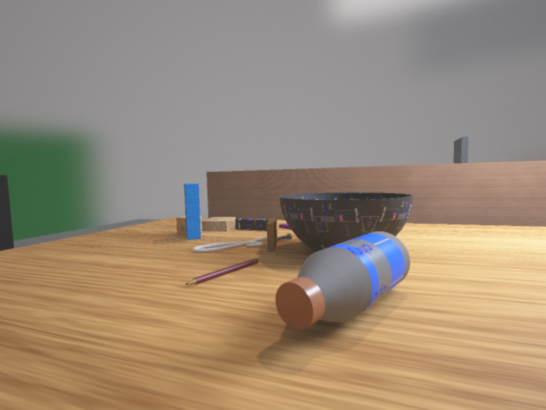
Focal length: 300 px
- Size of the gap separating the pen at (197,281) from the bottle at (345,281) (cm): 12.1
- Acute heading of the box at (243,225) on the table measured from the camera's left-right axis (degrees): 22
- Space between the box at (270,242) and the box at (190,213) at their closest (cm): 13.9
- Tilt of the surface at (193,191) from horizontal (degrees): 90
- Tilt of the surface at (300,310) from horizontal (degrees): 90
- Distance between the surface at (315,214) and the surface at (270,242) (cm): 10.3
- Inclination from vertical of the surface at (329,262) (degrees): 60
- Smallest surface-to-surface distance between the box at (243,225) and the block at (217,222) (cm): 1.1
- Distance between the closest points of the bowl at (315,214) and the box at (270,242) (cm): 1.7
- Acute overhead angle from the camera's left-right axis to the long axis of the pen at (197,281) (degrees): 51
